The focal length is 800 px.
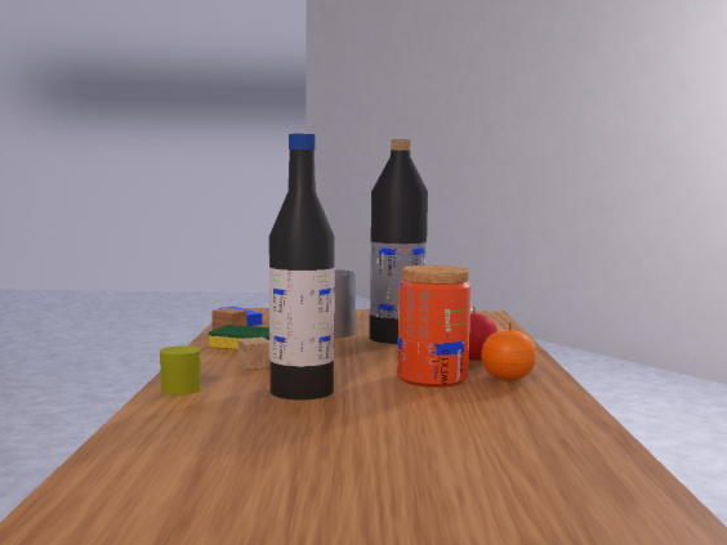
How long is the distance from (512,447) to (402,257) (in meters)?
0.50

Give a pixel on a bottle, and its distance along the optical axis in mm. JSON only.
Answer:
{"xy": [395, 237], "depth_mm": 1209}

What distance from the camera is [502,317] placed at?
1476 mm

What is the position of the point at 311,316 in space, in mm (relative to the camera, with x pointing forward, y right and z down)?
(900, -59, 50)

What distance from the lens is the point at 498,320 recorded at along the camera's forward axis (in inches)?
57.04

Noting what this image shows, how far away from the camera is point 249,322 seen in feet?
4.45

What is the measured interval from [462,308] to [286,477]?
1.225 feet

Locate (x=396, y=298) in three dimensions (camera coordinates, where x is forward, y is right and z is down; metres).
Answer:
(1.219, 0.050, 0.040)

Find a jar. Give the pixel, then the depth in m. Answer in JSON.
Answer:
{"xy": [433, 325], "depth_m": 0.959}

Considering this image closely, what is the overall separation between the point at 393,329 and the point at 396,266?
3.86 inches

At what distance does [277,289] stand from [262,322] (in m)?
0.48

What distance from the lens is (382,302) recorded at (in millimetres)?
1227

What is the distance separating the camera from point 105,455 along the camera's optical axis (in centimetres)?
71.9

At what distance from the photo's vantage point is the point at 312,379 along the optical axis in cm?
91.0

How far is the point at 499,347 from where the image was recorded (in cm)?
98.7

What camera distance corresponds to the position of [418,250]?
48.07 inches

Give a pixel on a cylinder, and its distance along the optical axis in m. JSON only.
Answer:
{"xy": [179, 370], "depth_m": 0.919}
